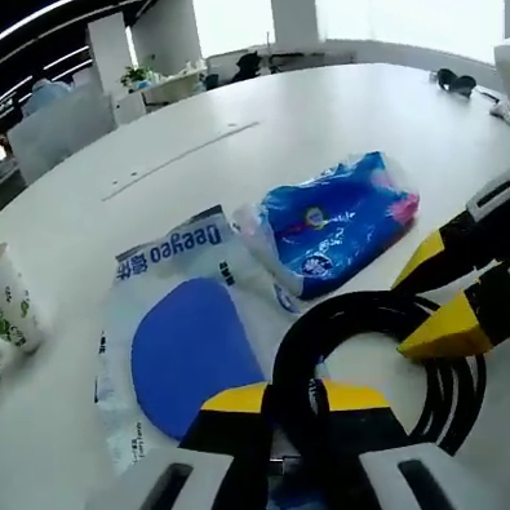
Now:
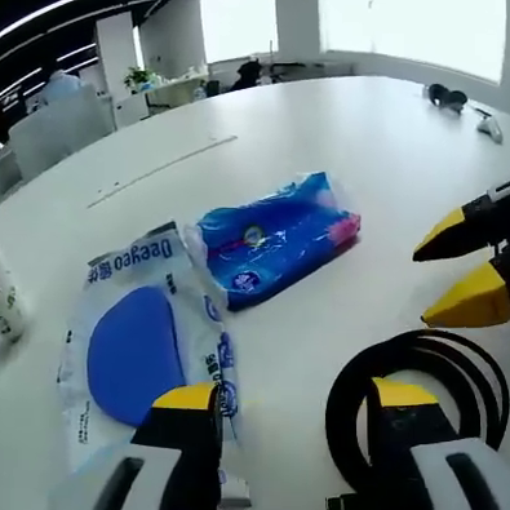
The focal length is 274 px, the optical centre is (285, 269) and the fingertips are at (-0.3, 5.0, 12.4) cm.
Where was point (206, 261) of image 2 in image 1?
[273, 246]
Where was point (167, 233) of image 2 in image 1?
[212, 217]
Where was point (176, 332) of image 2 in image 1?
[243, 326]
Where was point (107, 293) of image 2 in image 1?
[147, 289]
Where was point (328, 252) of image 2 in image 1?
[394, 233]
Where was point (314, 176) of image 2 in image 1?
[369, 155]
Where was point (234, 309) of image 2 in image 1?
[308, 297]
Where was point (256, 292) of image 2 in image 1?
[331, 277]
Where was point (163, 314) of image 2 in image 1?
[224, 307]
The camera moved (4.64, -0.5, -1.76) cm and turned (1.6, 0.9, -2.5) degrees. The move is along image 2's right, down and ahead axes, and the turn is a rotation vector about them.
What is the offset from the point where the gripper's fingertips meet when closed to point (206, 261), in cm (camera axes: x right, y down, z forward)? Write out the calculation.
Same point in image 1: (273, 246)
Lens distortion: small
Without the rotation = (273, 246) rotated by (-1.6, -0.9, 2.5) degrees = (270, 253)
Disparity in x = 270 - 206 = 64 px
Pixels from centre = 270 - 285 = -15 px
Depth = (focal length · move right - pixels from centre · move ahead) / disparity = (274 · 4.64 - (-15) · (-1.76)) / 64 = (1271.36 - 26.4) / 64 = 1244.96 / 64 = 19.5 cm
Right of the camera = (x - centre x) · depth / focal length = (206 - 285) · 19.5 / 274 = -5.6 cm
Down from the camera = (y - centre y) · depth / focal length = (261 - 269) · 19.5 / 274 = -0.6 cm
Offset = (right, down, depth) - fingertips = (-5.6, -0.6, 19.5) - (-0.3, 5.0, 12.4) = (-5.3, -5.6, 7.1) cm
Between the fingers? no
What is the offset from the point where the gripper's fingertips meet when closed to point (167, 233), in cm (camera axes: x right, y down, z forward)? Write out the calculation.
Same point in image 1: (212, 217)
Lens distortion: too large to triangulate
Depth ≈ 22.2 cm
Right of the camera ≈ -10.3 cm
Down from the camera ≈ -3.2 cm
Offset = (right, down, depth) - fingertips = (-10.3, -3.2, 22.2) - (-0.3, 5.0, 12.4) = (-10.0, -8.2, 9.8) cm
Between the fingers? no
